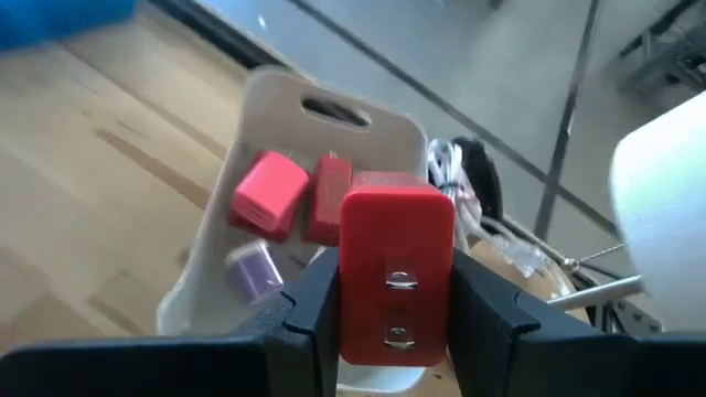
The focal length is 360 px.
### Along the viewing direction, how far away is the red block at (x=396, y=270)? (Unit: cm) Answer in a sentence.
The distance between the lens and the red block at (x=396, y=270) is 8.5 centimeters.

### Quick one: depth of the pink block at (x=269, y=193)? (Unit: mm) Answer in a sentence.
The depth of the pink block at (x=269, y=193) is 230 millimeters.

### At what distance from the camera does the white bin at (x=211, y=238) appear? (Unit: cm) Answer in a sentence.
The white bin at (x=211, y=238) is at a depth of 26.4 centimeters.

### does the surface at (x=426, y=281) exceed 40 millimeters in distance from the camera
yes

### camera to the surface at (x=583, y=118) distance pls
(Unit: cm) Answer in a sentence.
The range from the camera to the surface at (x=583, y=118) is 226.0 centimeters.

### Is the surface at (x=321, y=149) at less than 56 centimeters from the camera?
yes

